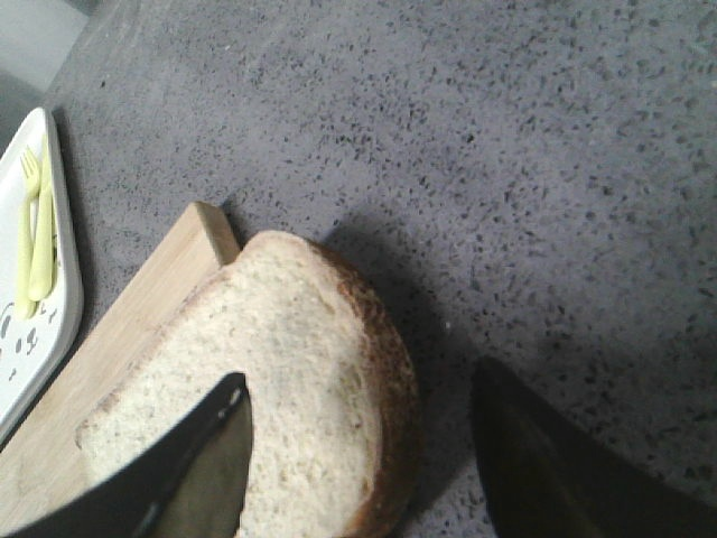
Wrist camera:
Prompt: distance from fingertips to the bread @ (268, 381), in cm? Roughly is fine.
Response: 5cm

